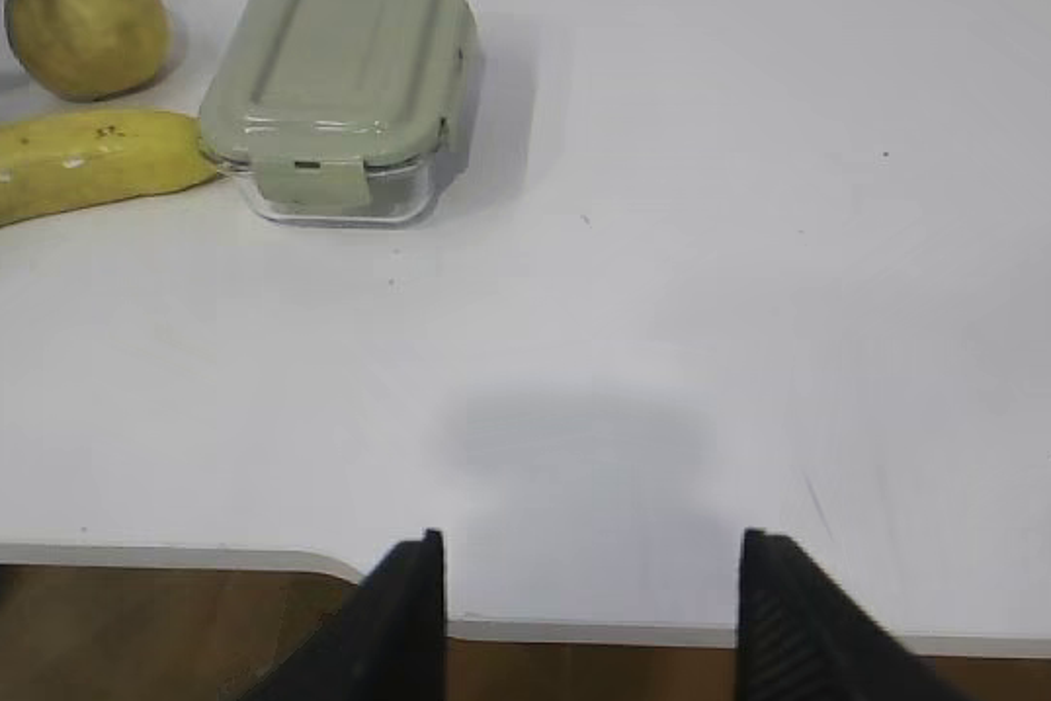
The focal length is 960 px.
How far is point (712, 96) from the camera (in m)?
0.503
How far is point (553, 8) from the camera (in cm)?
55.2
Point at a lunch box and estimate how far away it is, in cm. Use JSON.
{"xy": [340, 84], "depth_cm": 39.4}
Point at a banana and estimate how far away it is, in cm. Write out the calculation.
Location: (75, 164)
Opposite edges: (73, 112), (94, 206)
Apparent span = √((94 − 73)² + (206 − 112)²) = 96 px
Real span ≈ 4.2 cm
Depth = focal length × real span / apparent span = 960 × 4.2 / 96 = 42.0 cm
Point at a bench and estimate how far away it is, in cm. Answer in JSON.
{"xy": [907, 258], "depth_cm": 43.2}
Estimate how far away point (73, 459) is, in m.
0.367
